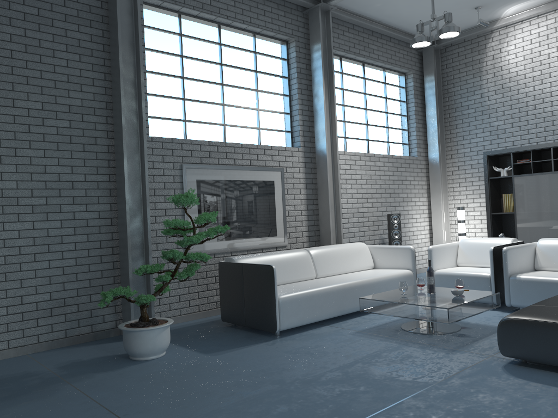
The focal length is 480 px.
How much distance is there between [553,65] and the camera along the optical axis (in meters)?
7.16

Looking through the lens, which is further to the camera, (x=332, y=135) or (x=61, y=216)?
(x=332, y=135)

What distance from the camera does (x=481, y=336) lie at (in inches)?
159

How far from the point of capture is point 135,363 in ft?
12.3

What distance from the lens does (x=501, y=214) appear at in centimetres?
755

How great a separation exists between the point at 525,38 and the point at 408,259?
4.29 m

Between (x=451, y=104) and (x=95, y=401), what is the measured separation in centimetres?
745

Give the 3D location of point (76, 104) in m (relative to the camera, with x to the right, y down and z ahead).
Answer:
(-1.92, -1.00, 4.59)

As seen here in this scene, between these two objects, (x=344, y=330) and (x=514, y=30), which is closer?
(x=344, y=330)

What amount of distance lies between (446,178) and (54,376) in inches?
271

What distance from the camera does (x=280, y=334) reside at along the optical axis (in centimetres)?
444

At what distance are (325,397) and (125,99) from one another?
334 cm

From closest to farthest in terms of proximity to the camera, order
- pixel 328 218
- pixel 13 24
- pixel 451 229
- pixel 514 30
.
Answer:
pixel 13 24 < pixel 328 218 < pixel 514 30 < pixel 451 229

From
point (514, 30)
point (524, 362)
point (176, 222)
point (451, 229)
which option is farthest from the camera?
point (451, 229)

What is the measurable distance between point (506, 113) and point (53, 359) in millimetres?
7176

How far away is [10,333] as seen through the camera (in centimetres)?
413

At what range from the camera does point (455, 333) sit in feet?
13.7

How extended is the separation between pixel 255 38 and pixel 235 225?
2.52m

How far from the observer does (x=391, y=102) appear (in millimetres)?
8265

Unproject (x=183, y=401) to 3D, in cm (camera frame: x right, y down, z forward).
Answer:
(-57, 117, 291)

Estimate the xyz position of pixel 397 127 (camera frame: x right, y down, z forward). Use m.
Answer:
(2.05, -1.42, 8.35)

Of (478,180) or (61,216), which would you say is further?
(478,180)

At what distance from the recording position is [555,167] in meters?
6.71
